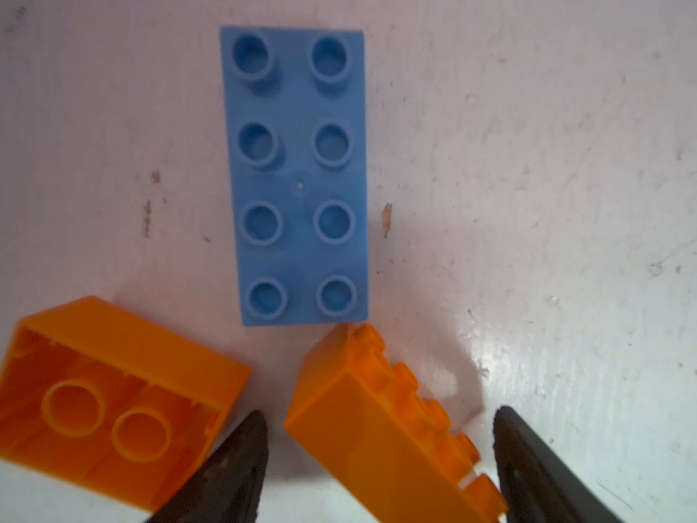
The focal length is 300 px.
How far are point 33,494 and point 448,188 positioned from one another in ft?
0.52

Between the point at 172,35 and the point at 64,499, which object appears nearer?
the point at 172,35

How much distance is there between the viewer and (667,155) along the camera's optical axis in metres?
0.09

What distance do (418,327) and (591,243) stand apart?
0.06 meters

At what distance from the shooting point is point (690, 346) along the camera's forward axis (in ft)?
0.32

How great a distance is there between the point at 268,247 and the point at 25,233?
2.88 inches

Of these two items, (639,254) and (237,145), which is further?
(639,254)

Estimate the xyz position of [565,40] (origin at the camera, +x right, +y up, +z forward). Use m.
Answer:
(0.065, 0.062, 0.083)

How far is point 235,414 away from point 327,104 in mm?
91

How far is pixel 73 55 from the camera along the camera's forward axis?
8.5 cm

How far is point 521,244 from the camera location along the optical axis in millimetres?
93

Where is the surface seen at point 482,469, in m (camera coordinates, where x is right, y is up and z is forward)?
(0.049, -0.070, 0.105)

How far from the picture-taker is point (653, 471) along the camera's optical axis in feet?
0.35

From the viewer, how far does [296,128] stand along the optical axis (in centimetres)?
7.1

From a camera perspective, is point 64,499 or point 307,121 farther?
point 64,499

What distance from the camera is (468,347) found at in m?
0.10

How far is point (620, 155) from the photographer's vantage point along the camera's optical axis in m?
0.09

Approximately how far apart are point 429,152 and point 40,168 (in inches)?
4.24

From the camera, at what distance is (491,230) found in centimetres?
9.2

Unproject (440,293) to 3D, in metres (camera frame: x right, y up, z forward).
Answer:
(0.030, -0.010, 0.095)

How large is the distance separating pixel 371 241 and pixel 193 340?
6.2 centimetres
